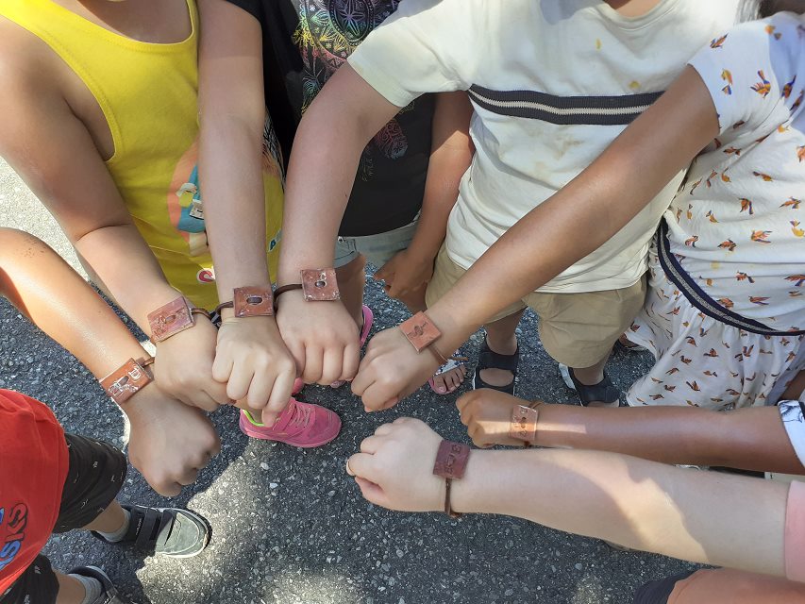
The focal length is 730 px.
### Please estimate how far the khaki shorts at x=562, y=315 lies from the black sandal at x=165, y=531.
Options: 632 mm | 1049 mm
632 mm

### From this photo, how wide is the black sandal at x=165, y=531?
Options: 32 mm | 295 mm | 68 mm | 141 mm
68 mm

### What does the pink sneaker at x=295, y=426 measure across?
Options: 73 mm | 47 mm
73 mm

